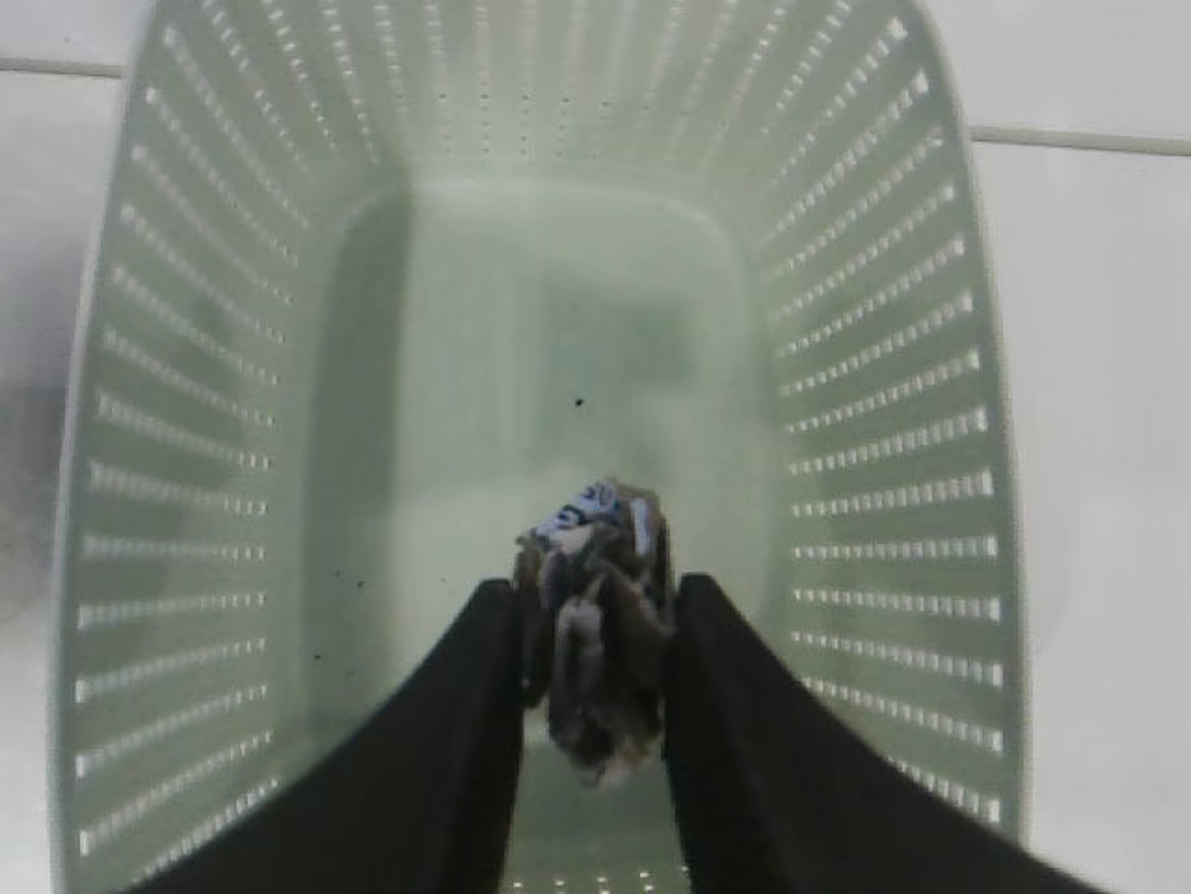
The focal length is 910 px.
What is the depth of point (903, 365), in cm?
19.4
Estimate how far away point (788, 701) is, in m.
0.086
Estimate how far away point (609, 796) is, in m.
0.230
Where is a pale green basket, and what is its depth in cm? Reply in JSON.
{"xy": [170, 468], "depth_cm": 17.5}
